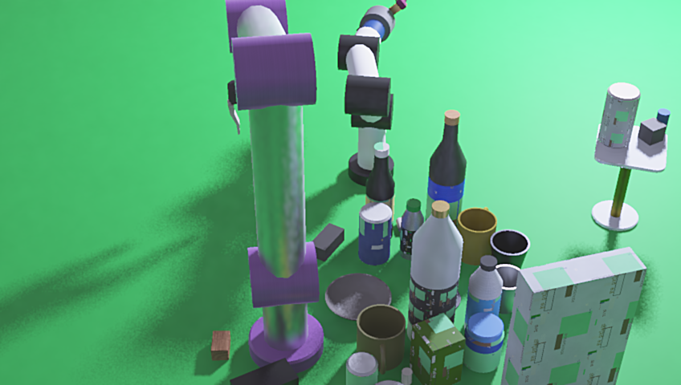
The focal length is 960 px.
depth reading for the spot at (515, 356): 1.63 m
the block near (328, 241) observed depth: 2.00 m
the spot at (503, 238) depth: 1.97 m
the mug near (381, 327) → the can near (619, 115) length: 0.64 m
